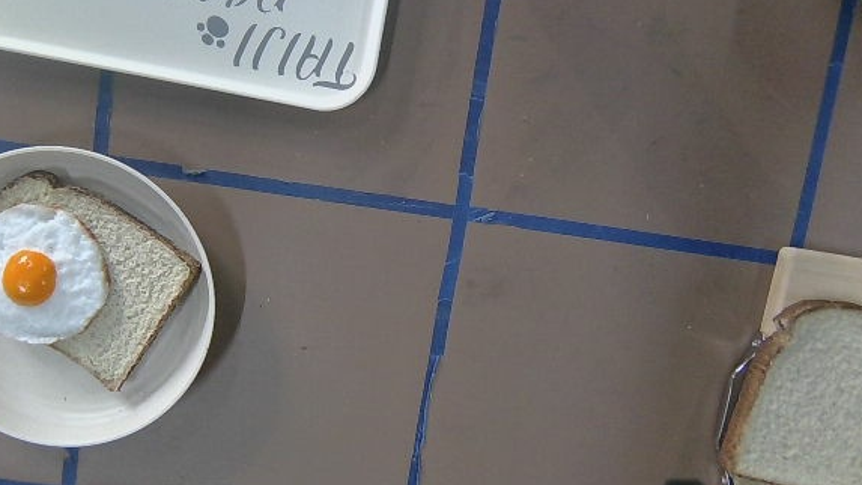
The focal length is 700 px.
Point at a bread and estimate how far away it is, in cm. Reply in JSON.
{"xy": [801, 427], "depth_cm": 48.3}
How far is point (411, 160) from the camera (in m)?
0.47
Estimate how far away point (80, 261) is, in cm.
45.0
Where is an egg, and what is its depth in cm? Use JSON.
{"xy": [35, 285], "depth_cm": 44.4}
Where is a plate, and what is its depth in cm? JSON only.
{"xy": [15, 386], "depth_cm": 48.1}
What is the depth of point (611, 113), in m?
0.47
